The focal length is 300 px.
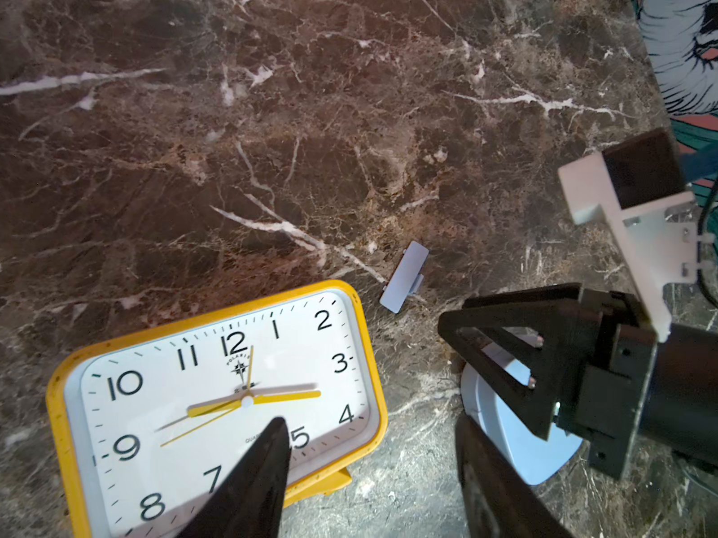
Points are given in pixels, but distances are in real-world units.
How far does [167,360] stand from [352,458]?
0.110 m

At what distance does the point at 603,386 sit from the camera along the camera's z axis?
0.126m

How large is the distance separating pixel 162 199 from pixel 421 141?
0.671 feet

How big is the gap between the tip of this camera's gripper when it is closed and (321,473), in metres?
0.092

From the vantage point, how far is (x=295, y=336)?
0.181 metres

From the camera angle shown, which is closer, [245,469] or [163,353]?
[245,469]

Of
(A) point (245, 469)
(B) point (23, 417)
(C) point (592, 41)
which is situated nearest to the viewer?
(A) point (245, 469)

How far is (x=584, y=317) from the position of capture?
0.137 m

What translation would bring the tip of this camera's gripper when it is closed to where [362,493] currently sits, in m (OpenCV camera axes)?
(-0.001, 0.098, 0.117)

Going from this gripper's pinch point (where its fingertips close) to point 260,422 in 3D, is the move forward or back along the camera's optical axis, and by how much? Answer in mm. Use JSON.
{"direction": "forward", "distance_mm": 73}

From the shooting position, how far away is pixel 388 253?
24.3cm

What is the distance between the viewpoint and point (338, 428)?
0.601 feet

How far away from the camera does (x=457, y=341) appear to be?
0.617 ft

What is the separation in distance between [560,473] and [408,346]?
0.200m

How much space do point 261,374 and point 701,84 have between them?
74.1 centimetres

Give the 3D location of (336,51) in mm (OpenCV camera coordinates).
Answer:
(-18, -168, 246)

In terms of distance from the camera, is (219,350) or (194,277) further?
(194,277)

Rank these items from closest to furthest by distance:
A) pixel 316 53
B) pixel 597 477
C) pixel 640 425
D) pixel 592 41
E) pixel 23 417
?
pixel 640 425, pixel 23 417, pixel 316 53, pixel 597 477, pixel 592 41

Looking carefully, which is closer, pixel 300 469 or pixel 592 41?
pixel 300 469

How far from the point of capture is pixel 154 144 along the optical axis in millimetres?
191

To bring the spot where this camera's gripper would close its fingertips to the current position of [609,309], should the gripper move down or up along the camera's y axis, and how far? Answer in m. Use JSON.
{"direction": "up", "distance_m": 0.030}

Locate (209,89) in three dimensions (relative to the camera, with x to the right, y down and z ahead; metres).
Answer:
(-0.102, -0.115, 0.207)

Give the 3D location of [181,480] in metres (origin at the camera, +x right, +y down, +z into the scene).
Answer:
(-0.087, 0.098, 0.154)

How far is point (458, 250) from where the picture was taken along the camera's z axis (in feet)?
0.881

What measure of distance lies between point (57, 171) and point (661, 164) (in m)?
0.304

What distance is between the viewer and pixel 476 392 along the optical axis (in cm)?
23.1

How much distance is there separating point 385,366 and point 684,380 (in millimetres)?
160
